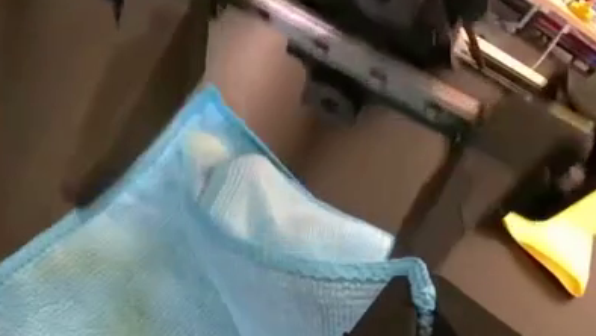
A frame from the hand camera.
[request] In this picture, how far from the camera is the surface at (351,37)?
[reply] The distance from the camera to the surface at (351,37) is 6in.
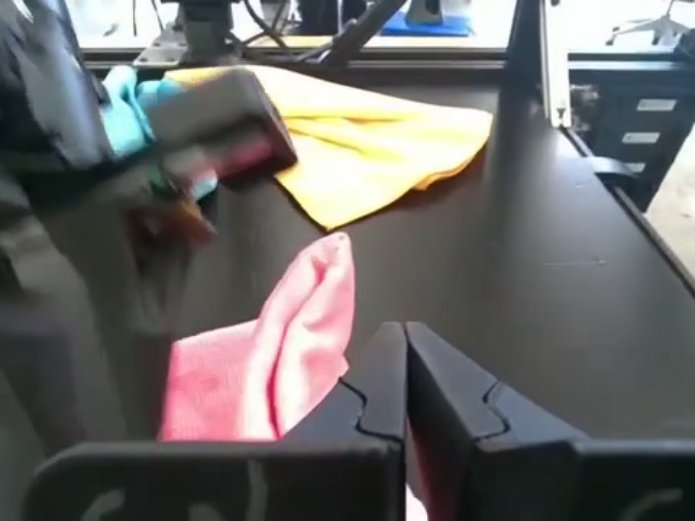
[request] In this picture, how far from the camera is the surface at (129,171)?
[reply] The distance from the camera to the surface at (129,171) is 6in.
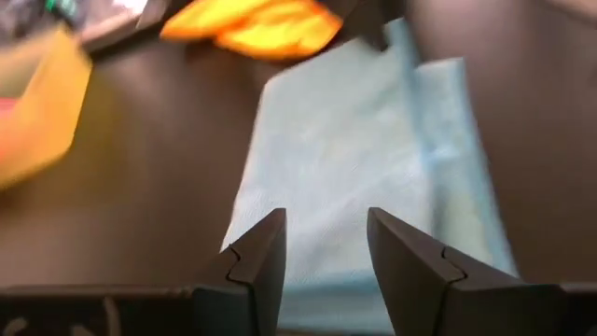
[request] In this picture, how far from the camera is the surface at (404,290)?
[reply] The distance from the camera to the surface at (404,290) is 3in.
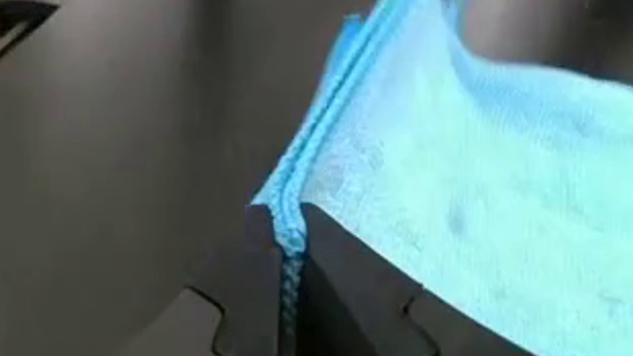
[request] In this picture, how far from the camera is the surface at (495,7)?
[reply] The distance from the camera to the surface at (495,7) is 15in.
